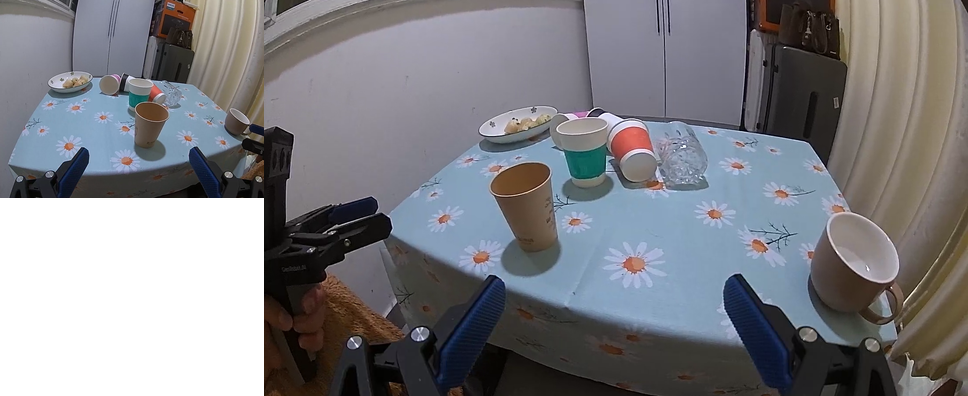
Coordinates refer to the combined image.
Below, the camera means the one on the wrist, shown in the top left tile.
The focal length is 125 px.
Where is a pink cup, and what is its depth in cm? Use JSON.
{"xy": [110, 84], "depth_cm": 44.9}
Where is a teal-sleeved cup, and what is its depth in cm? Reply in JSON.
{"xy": [140, 97], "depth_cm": 36.3}
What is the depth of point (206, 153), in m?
0.29
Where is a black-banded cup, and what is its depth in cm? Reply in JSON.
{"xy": [124, 83], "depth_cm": 46.6}
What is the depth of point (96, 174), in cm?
20.9
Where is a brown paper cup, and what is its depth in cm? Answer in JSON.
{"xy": [149, 126], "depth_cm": 23.9}
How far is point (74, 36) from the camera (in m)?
1.22
